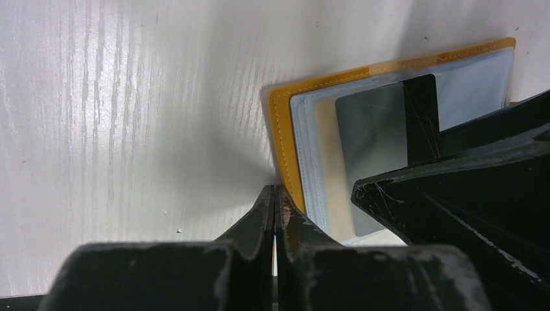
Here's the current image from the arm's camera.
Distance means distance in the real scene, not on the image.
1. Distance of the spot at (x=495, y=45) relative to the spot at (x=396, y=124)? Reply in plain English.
The actual distance between the spot at (x=396, y=124) and the spot at (x=495, y=45) is close to 8.6 centimeters.
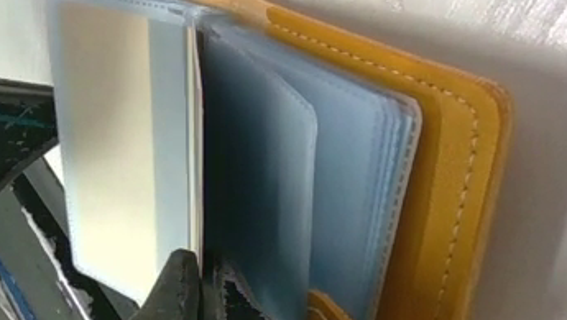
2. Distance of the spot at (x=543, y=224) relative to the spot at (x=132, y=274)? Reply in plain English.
The actual distance between the spot at (x=132, y=274) and the spot at (x=543, y=224) is close to 12.7 centimeters.
